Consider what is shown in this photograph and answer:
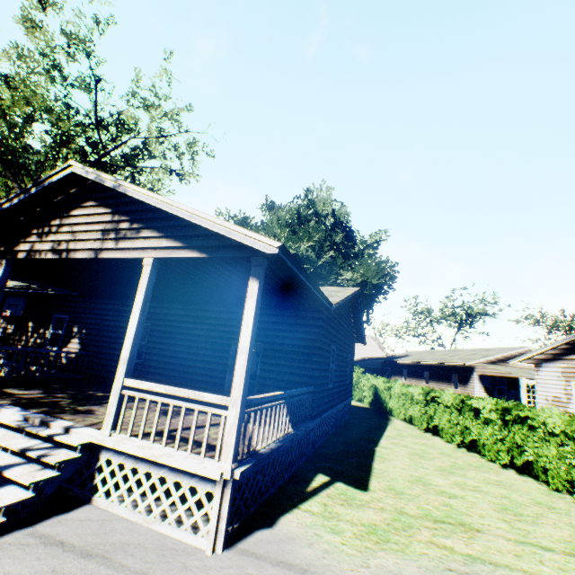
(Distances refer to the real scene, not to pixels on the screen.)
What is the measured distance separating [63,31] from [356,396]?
32210mm

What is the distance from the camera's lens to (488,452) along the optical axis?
37.2 feet

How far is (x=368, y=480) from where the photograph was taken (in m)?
7.59

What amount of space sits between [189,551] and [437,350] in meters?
41.0

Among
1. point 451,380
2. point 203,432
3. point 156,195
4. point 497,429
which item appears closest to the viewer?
point 156,195

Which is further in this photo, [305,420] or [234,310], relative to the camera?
[234,310]

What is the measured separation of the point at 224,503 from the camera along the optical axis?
14.1 feet

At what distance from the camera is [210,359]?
1053 cm

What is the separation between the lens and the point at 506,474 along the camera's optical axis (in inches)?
377

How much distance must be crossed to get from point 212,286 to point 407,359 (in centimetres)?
3457

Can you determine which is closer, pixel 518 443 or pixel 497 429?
pixel 518 443

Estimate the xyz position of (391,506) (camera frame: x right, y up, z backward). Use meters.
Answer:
(2.26, -4.77, -6.27)

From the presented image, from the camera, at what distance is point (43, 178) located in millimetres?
7062

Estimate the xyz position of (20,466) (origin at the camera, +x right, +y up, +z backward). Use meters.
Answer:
(-4.36, -2.92, -4.69)

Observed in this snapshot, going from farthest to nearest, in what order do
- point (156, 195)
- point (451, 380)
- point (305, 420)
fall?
point (451, 380)
point (305, 420)
point (156, 195)

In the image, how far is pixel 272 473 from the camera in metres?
6.16

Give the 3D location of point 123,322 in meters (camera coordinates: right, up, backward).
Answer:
(-7.05, -1.53, -12.37)

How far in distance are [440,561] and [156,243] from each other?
24.8ft

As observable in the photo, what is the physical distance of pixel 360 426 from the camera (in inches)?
577

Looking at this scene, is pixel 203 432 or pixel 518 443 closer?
pixel 203 432

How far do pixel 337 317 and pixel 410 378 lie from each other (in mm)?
29637

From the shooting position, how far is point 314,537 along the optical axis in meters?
4.79

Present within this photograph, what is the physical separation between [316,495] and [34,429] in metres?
5.74
